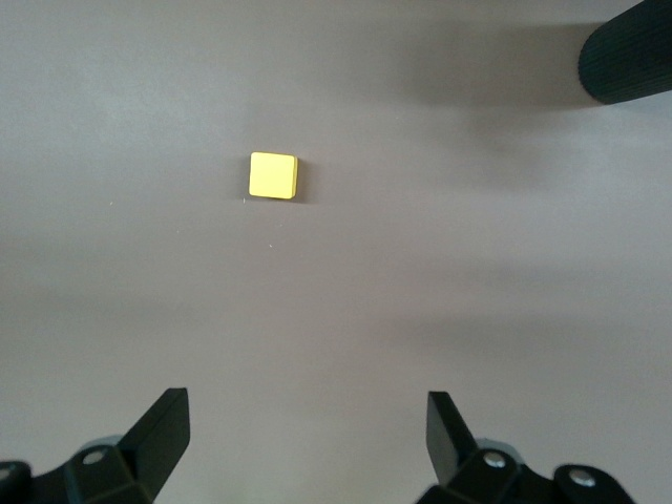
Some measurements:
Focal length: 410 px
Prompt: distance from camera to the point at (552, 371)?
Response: 0.572 metres

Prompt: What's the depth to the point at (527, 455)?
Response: 0.600 metres

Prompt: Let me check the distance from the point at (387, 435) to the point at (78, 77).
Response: 0.627 metres

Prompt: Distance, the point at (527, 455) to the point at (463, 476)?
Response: 0.611 metres

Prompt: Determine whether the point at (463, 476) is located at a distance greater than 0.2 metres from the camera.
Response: no

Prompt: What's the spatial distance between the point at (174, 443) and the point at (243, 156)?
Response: 0.421 metres

